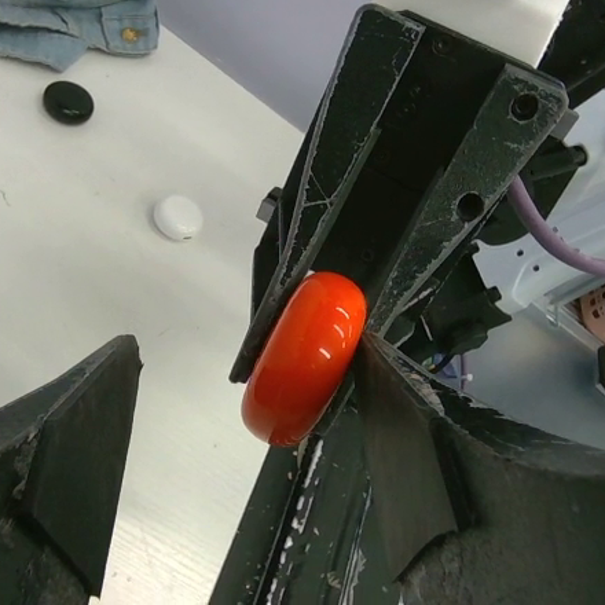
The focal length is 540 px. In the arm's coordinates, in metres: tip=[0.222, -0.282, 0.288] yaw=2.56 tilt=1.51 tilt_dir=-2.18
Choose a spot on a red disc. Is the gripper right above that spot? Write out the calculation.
Red disc: pixel (308, 351)
Going straight down, the gripper lands at: (243, 343)
Gap right in the picture ≈ 0.007 m
Gap up in the picture ≈ -0.011 m
Picture right, in the arm's axes = (cos(yaw), sin(yaw)) = (cos(2.56), sin(2.56)) = (-0.836, 0.549)
Picture up, in the arm's axes = (-sin(yaw), cos(yaw)) = (-0.549, -0.836)
Move = gap right × picture right + gap up × picture up = 0.007 × (-0.836, 0.549) + (-0.011) × (-0.549, -0.836) = (0.000, 0.013) m
Target = tip + move = (0.222, -0.282) + (0.000, 0.013) = (0.222, -0.269) m
Distance to move = √(0.000² + 0.013²) = 0.013 m
Lined up (within 0.02 m)? 0.013 < 0.02, so yes
